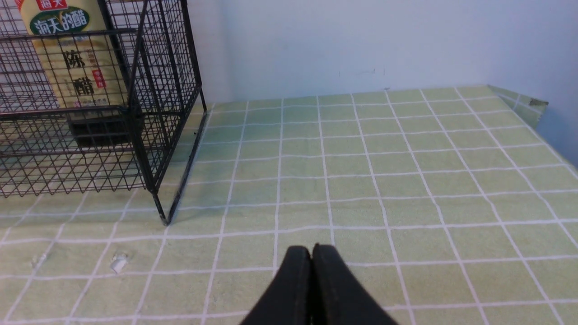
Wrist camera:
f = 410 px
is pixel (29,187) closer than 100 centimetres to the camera yes
